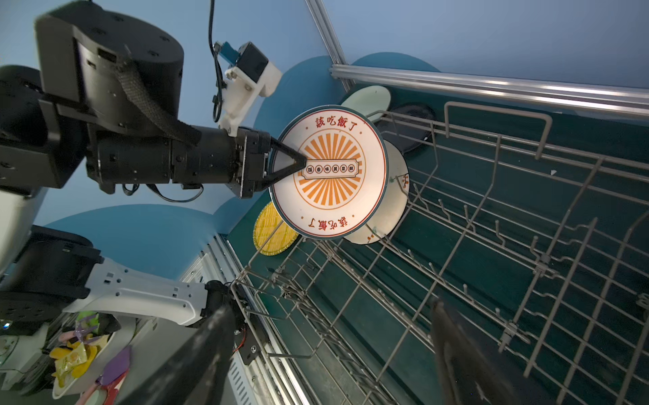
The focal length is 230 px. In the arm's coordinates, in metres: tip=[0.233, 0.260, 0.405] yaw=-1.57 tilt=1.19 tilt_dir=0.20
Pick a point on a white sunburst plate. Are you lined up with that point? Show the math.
White sunburst plate: at (325, 200)
Spot straight below the gripper: (430, 362)
Gap right in the image ≈ -0.071 m
Gap up in the image ≈ 0.173 m
Image right, in the arm's axes = (cos(yaw), sin(yaw)) = (cos(-1.57), sin(-1.57)) = (0.001, -1.000)
Image up, in the arm's axes = (-sin(yaw), cos(yaw)) = (1.000, 0.001)
Move = gap right * image right + gap up * image up = -0.071 * (0.001, -1.000) + 0.173 * (1.000, 0.001) = (0.173, 0.071) m
Goal = tip + move = (0.233, 0.260) + (0.173, 0.071) = (0.406, 0.331) m
Distance to move = sqrt(0.173^2 + 0.071^2) = 0.187 m
Lined up (within 0.02 m)? 0.187 >= 0.02, so no
